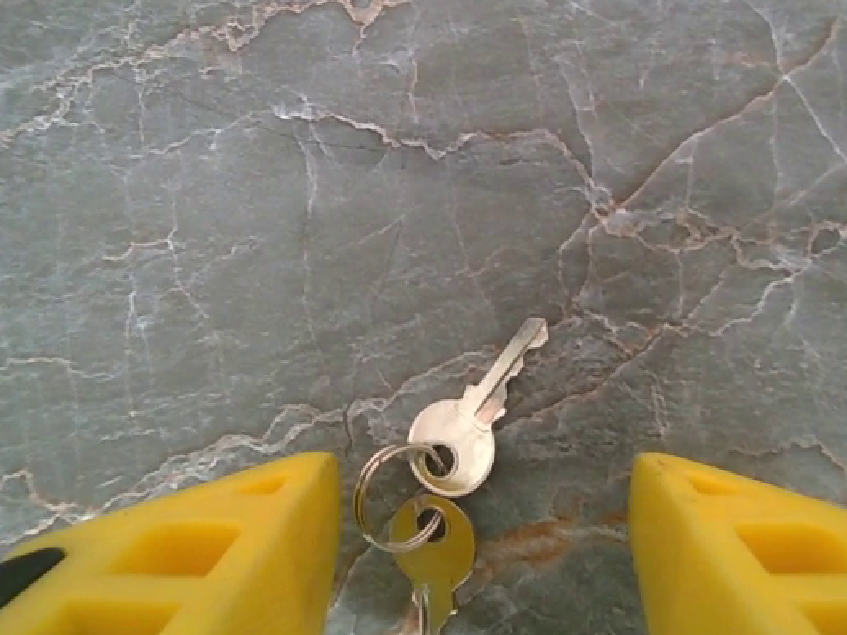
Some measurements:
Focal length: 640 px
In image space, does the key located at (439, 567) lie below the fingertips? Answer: yes
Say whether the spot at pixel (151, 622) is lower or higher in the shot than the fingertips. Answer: lower
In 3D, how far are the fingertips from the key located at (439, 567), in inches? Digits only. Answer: 0.6
